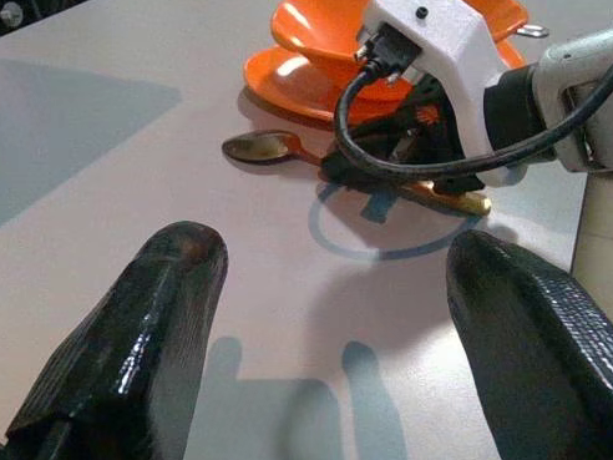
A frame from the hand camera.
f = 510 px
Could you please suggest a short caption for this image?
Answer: Robot gripper by a spoon and orange dishes
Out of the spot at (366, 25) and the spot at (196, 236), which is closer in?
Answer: That would be the spot at (196, 236).
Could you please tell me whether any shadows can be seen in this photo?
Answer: Yes, soft shadows
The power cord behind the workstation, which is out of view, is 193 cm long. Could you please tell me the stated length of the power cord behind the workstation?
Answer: 193 cm
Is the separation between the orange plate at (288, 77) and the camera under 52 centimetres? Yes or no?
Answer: yes
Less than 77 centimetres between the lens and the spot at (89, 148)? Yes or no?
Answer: yes
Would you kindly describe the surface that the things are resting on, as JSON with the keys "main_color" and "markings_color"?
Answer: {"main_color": "white", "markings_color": "blue-grey"}
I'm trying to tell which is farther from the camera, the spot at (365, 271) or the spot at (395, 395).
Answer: The spot at (365, 271), I'd say.
